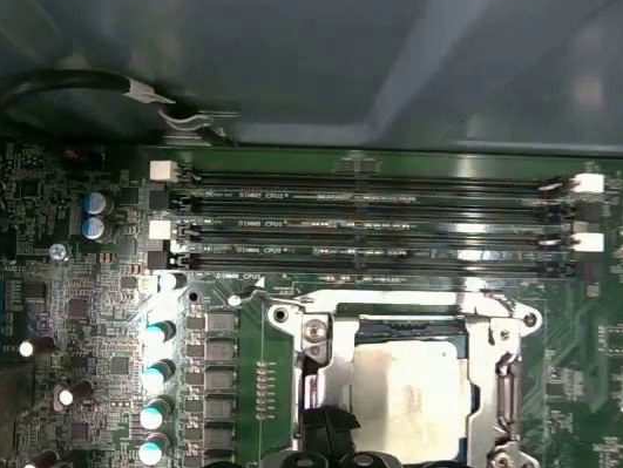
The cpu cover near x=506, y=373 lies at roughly 6.7 inches from the camera.
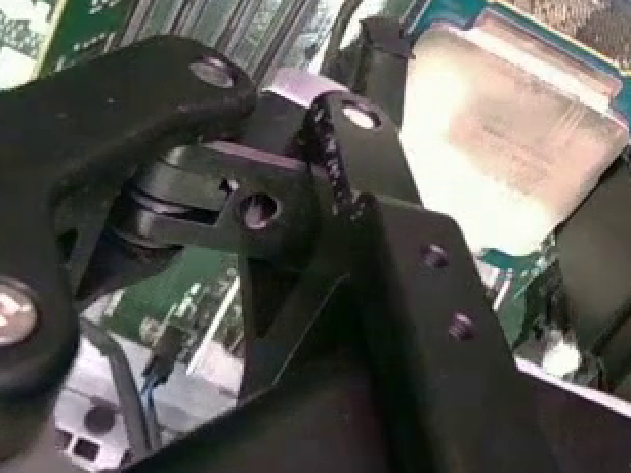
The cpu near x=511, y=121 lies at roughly 5.4 inches from the camera.
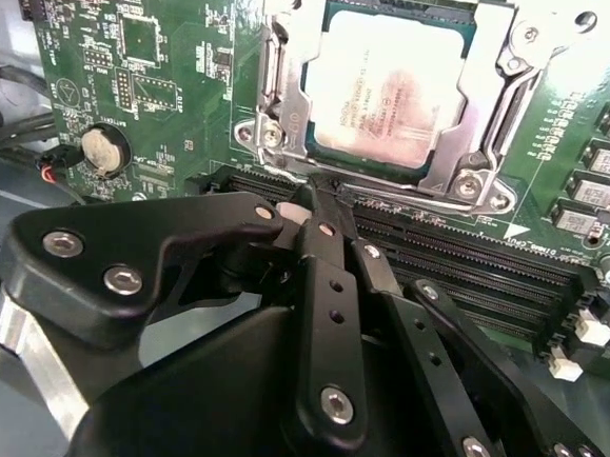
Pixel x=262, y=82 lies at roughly 5.5 inches from the camera.
